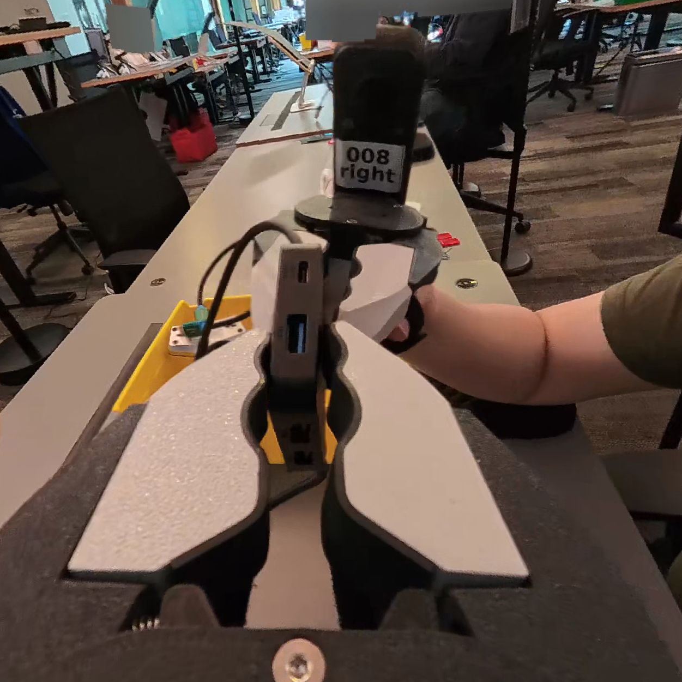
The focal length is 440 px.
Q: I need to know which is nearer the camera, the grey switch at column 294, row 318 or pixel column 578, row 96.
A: the grey switch at column 294, row 318
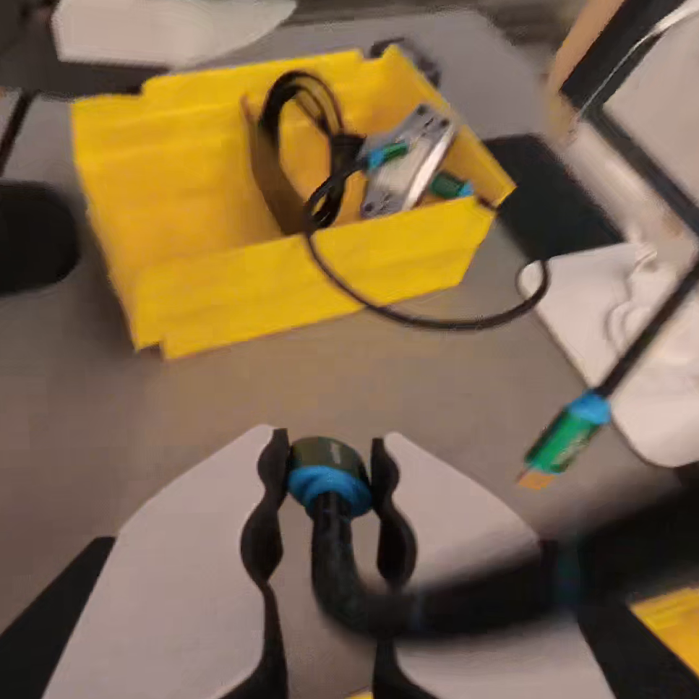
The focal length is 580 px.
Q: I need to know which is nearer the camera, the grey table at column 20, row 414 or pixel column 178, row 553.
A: pixel column 178, row 553
